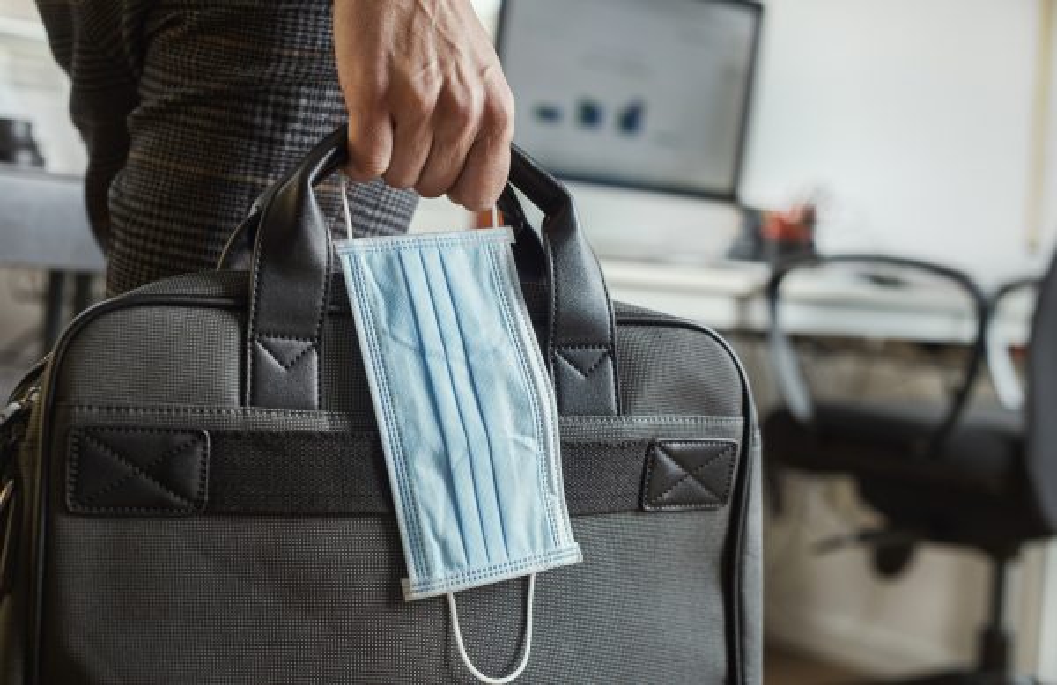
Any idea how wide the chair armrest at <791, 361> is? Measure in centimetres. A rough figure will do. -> Just about 29 cm.
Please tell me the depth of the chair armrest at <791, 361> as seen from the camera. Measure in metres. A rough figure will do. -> 2.63 m from the camera.
